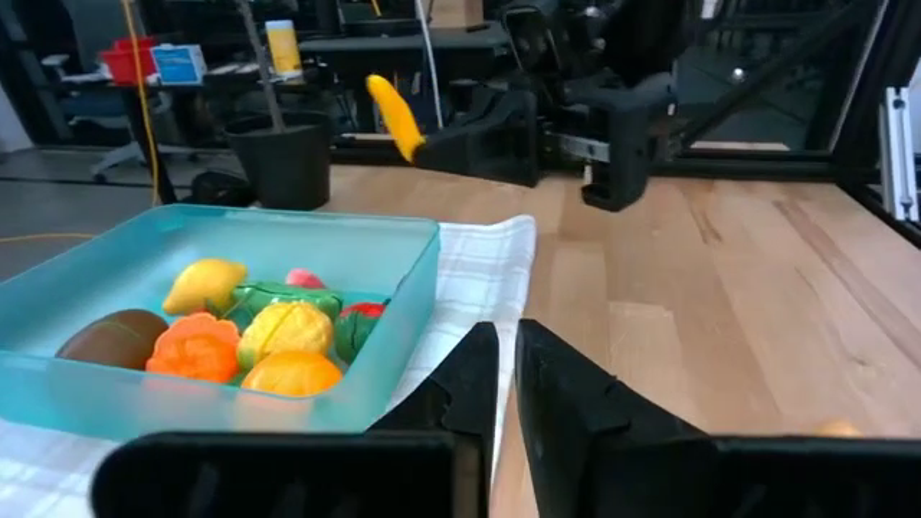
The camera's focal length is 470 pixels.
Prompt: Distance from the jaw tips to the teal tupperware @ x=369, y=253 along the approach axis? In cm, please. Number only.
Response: 25.3

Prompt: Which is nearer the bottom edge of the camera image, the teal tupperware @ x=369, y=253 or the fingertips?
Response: the fingertips

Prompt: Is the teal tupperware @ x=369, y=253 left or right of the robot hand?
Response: left

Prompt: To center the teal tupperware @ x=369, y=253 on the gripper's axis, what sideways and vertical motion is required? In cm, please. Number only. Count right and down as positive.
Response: -8.7, 6.3

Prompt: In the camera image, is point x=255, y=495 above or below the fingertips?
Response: below

